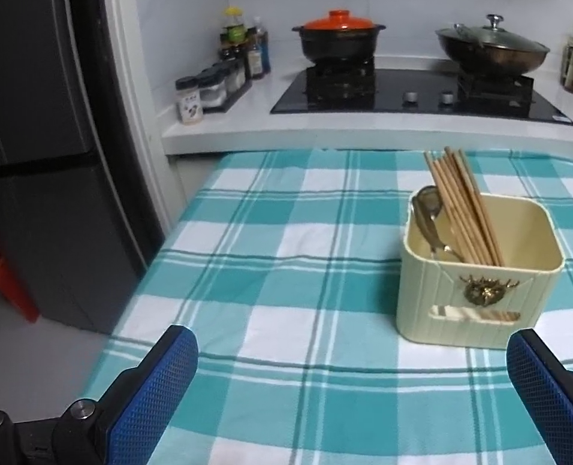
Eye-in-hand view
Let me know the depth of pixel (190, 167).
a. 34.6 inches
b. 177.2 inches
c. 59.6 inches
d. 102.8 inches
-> a. 34.6 inches
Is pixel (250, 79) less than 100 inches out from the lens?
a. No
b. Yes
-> b. Yes
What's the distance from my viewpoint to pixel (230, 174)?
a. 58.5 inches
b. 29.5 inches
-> b. 29.5 inches
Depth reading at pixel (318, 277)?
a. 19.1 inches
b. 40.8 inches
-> a. 19.1 inches
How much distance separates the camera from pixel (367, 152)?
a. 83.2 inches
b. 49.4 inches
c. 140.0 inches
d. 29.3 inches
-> d. 29.3 inches
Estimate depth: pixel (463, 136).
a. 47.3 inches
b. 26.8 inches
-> b. 26.8 inches
